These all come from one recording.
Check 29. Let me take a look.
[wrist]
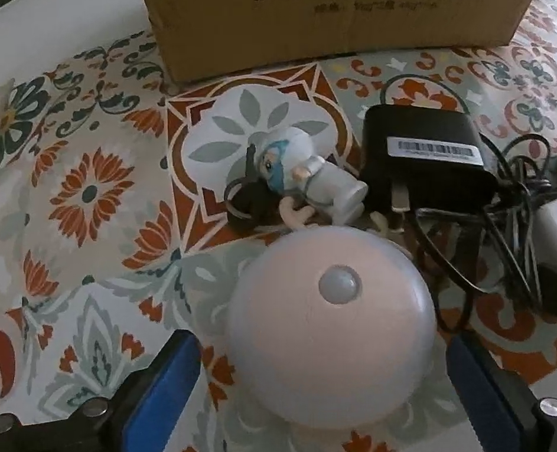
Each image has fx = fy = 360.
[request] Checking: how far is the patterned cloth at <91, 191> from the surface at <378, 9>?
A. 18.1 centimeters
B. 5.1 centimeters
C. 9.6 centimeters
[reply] A
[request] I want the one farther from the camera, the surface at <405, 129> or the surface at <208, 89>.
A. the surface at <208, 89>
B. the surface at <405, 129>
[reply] A
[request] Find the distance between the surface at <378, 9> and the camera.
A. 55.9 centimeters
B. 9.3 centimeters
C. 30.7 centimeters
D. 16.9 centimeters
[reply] D
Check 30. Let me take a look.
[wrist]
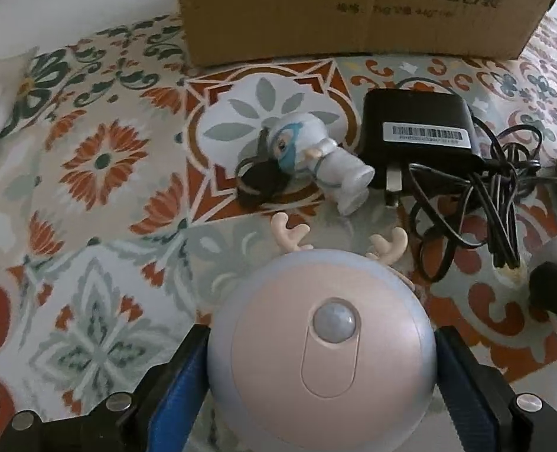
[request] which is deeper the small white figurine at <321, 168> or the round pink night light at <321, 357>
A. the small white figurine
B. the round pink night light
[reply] A
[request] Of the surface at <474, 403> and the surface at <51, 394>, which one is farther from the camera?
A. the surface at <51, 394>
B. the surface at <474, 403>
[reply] A
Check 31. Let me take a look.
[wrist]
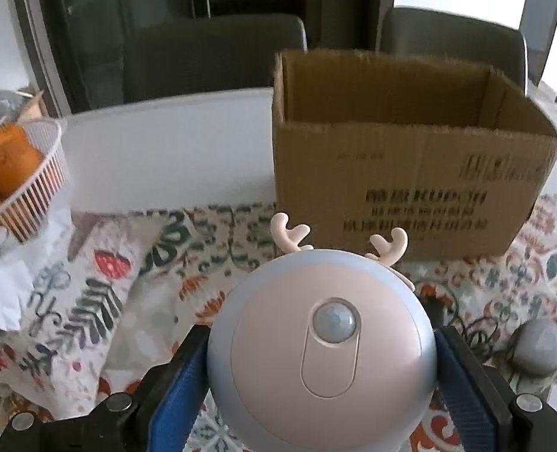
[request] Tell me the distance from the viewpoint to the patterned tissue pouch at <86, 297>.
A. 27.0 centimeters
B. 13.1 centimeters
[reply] A
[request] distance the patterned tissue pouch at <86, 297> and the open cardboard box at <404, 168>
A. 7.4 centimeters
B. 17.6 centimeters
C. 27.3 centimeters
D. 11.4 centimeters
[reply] C
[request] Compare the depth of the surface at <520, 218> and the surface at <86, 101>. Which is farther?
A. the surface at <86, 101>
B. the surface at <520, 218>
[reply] A
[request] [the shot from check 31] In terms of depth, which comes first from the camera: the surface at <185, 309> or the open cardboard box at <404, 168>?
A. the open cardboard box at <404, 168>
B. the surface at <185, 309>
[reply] A
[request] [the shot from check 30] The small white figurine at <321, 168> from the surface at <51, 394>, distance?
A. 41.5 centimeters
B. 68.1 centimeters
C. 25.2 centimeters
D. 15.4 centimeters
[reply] D
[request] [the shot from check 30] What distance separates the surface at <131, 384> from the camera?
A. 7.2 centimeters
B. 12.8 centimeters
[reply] B
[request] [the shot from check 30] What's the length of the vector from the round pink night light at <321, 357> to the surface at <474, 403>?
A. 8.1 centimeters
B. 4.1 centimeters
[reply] B
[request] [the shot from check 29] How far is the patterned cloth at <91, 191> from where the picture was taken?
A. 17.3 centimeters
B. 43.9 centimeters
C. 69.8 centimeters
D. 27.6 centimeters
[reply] A
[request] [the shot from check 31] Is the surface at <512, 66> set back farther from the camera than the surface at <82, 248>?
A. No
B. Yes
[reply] B
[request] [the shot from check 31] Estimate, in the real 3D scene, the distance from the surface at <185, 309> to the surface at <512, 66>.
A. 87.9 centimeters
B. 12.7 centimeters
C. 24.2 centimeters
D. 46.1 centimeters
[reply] A
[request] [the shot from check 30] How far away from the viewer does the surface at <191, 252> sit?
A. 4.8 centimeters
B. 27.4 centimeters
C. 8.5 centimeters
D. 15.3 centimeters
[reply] D
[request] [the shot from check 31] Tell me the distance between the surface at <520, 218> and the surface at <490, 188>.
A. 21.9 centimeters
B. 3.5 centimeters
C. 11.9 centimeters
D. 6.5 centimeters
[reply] D
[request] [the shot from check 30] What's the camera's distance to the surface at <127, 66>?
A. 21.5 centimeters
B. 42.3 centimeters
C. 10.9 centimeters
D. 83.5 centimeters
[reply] A
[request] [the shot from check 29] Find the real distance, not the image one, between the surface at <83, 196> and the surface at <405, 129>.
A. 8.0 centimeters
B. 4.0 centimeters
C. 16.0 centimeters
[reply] C
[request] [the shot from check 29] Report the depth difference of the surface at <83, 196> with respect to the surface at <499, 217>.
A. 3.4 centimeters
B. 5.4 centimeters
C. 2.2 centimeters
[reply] B
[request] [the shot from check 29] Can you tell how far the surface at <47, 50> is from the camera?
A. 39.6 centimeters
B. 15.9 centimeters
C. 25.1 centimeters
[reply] C
